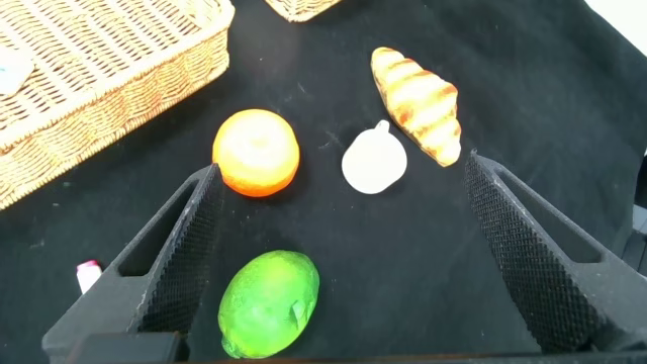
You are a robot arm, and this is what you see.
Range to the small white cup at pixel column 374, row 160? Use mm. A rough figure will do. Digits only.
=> 302
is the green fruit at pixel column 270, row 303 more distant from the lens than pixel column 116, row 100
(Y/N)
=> N
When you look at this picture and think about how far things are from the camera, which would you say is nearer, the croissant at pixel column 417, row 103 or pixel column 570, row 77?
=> croissant at pixel column 417, row 103
